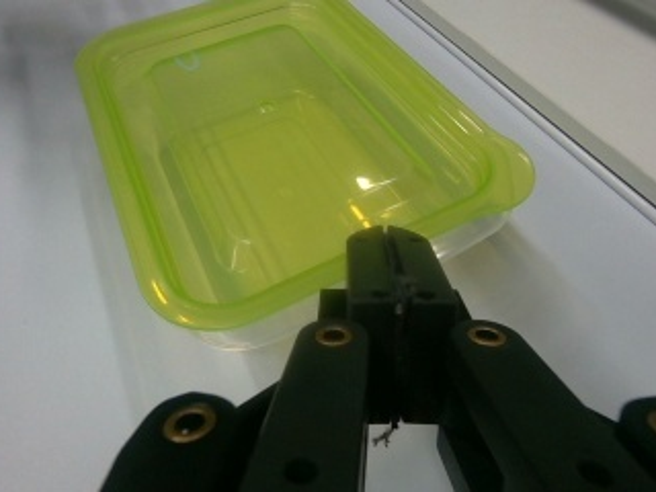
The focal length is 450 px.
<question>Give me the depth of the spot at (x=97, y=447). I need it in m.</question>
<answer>Close to 0.138 meters.</answer>
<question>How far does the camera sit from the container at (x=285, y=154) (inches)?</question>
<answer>Roughly 8.0 inches from the viewpoint.</answer>
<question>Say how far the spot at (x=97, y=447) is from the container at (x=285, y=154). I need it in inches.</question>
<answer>My estimate is 5.3 inches.</answer>
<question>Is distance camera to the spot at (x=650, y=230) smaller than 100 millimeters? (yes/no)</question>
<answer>no</answer>
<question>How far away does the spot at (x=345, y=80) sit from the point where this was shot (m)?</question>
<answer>That's 0.229 meters.</answer>
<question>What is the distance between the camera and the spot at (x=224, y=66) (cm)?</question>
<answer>Estimated at 24.0 centimeters.</answer>
